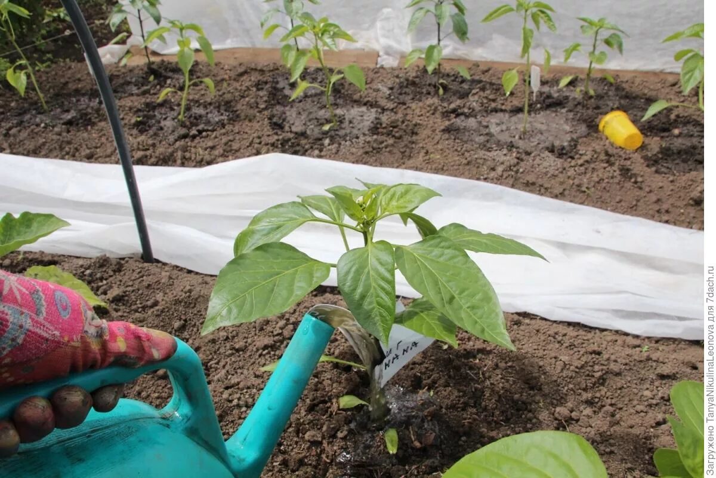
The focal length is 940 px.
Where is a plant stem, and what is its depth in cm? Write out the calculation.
Location: (526, 83)
Opposite edges: (526, 8), (526, 133)
Apparent size = 133 - 8 = 125 px
Real size ≈ 20.6 cm
Distance from the camera = focal length · real size / apparent size = 940 · 20.6 / 125 = 154.9 cm
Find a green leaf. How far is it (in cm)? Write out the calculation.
Location: (261, 284)
Opposite edges: (201, 328), (323, 262)
Apparent size = √((323 - 201)² + (328 - 262)²) = 139 px
Real size ≈ 13.1 cm
Distance from the camera = focal length · real size / apparent size = 940 · 13.1 / 139 = 88.6 cm
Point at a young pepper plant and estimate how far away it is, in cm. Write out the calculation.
Location: (367, 269)
Opposite edges: (232, 260), (542, 257)
Apparent size = √((542 - 232)² + (260 - 257)²) = 310 px
Real size ≈ 29.4 cm
Distance from the camera = focal length · real size / apparent size = 940 · 29.4 / 310 = 89.1 cm
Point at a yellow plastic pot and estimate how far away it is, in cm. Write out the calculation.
Location: (620, 130)
Opposite edges: (604, 116), (640, 146)
Apparent size = √((640 - 604)² + (146 - 116)²) = 47 px
Real size ≈ 7.5 cm
Distance from the camera = focal length · real size / apparent size = 940 · 7.5 / 47 = 150.0 cm
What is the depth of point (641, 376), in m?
1.11
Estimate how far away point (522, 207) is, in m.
1.35
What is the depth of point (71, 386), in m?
0.75
